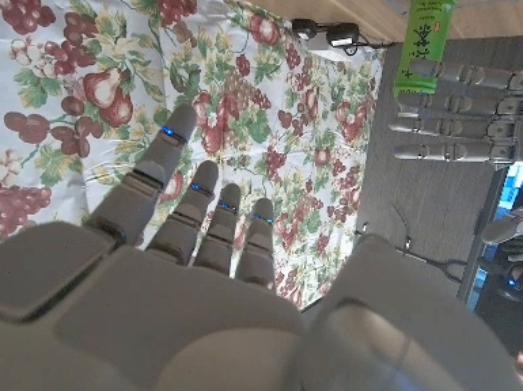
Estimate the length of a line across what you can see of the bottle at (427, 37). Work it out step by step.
Real size ≈ 5.7 cm
Opposite edges: (407, 33), (444, 41)
Apparent size = sqrt((444 - 407)^2 + (41 - 33)^2) = 38 px
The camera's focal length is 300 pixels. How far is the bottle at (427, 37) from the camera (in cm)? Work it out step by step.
Depth = focal length * real size / apparent size = 300 * 5.7 / 38 = 45.0 cm
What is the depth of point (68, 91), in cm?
46.9
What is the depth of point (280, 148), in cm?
81.5
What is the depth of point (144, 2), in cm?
52.3
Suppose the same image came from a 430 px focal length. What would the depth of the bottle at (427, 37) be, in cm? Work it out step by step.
Depth = focal length * real size / apparent size = 430 * 5.7 / 38 = 64.5 cm
